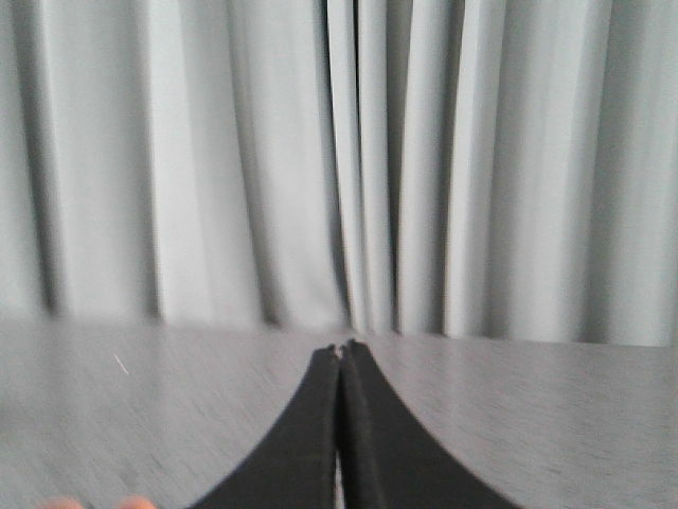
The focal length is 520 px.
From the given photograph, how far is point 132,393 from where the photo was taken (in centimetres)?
44.2

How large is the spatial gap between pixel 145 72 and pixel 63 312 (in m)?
0.317

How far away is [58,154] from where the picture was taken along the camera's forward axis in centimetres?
64.1

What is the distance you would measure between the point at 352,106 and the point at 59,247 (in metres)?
0.419

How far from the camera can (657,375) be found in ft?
1.683

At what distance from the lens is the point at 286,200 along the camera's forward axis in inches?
26.19

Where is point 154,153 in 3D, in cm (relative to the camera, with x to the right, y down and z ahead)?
(-23.3, -11.1, 64.4)

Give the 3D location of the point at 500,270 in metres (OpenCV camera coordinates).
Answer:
(0.195, 0.034, 0.645)

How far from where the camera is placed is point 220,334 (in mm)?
600

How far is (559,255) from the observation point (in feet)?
2.040

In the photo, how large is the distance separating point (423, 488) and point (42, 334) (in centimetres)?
62.6

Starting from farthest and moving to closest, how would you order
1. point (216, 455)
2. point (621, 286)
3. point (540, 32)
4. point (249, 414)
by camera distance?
point (621, 286), point (540, 32), point (249, 414), point (216, 455)

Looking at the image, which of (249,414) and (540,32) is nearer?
(249,414)

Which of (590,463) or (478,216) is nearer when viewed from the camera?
(590,463)

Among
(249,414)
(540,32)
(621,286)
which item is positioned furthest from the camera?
(621,286)

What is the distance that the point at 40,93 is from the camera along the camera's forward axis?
2.125ft

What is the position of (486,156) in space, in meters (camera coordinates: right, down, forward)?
(0.172, -0.104, 0.622)

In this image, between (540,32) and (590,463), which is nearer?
(590,463)

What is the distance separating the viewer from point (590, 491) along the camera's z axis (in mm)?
329

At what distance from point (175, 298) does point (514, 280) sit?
428 mm

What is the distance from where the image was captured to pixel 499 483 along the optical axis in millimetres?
337

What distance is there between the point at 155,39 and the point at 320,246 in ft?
1.030

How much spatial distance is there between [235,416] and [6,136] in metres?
0.489
